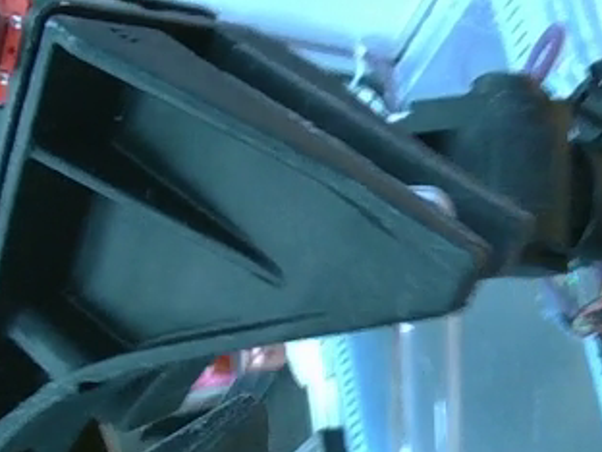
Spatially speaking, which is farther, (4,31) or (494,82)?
(494,82)

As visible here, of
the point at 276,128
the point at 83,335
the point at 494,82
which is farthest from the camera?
the point at 494,82

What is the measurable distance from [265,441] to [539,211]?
0.232 meters

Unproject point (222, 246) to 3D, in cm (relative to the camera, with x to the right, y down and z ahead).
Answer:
(-1.3, 0.4, 14.9)

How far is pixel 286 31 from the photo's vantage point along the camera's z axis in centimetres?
74.8

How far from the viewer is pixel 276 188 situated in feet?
0.474

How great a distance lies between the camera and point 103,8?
0.159m

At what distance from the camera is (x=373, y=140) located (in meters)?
0.156

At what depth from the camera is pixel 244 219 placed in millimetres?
149

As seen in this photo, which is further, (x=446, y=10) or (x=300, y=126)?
(x=446, y=10)

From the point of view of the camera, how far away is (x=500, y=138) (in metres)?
0.355

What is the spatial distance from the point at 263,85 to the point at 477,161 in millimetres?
207

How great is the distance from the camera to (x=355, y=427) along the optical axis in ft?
2.571

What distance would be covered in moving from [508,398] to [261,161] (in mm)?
460

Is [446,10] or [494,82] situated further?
[446,10]

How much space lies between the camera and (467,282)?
0.127 meters

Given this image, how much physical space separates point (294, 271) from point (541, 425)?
42.4 centimetres

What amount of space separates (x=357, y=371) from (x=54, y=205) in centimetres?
66.5

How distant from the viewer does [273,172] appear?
5.68 inches

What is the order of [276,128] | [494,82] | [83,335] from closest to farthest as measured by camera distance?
[276,128]
[83,335]
[494,82]

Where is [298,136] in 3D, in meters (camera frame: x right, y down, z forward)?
(0.000, -0.015, 0.142)

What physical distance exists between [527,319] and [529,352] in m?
0.023

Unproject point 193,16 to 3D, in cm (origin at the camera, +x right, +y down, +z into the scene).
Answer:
(-2.1, -4.3, 18.6)
